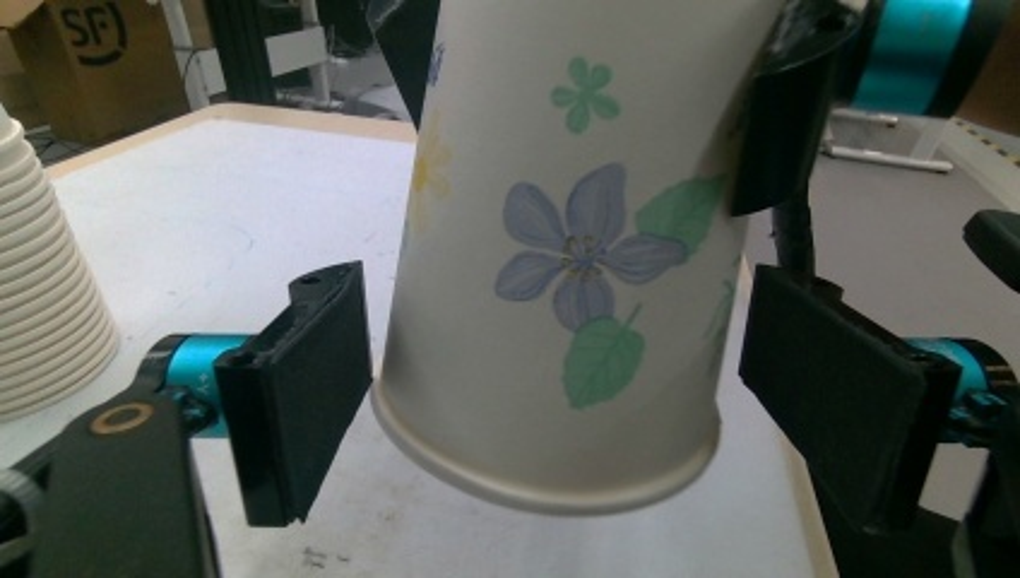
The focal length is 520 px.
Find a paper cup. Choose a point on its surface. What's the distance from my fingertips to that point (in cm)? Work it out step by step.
Where the fingertips would meet: at (554, 323), depth ~ 11.4 cm
Paper cup: at (542, 393), depth ~ 7.2 cm
Ahead = object depth - fingertip depth = 7.2 - 11.4 = -4.2 cm
Right of the fingertips ~ -0.5 cm
Down from the fingertips ~ 0.7 cm
Total distance = sqrt(ahead**2 + right**2 + down**2) = sqrt((-4.2)**2 + (-0.5)**2 + 0.7**2) = 4.3 cm
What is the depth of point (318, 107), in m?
2.434
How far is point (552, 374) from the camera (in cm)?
7.2
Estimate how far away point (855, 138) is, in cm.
255.4
